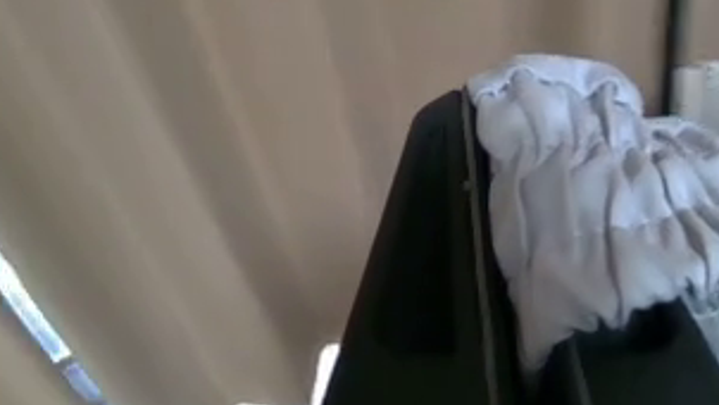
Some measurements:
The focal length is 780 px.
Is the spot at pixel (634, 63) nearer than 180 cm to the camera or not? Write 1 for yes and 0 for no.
1
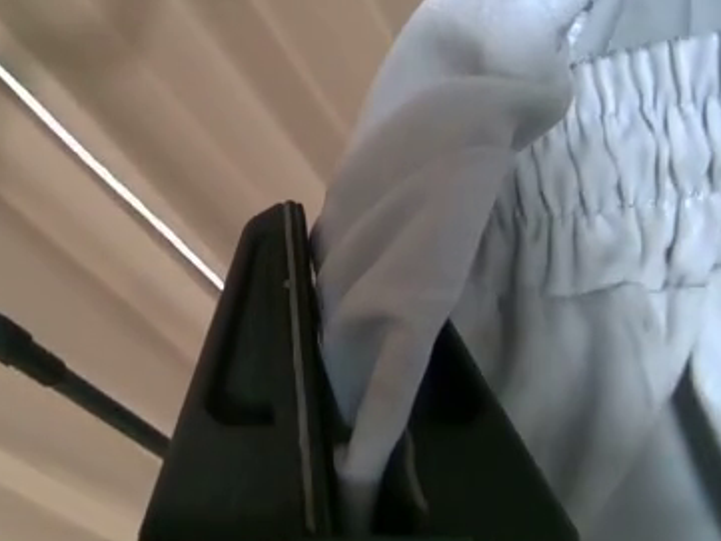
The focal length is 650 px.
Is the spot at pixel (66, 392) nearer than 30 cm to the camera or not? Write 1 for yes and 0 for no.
0
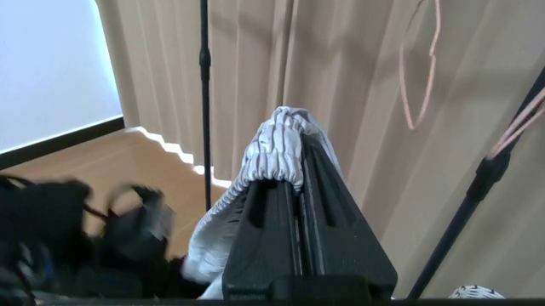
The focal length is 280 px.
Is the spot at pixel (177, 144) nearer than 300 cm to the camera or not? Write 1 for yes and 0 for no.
1
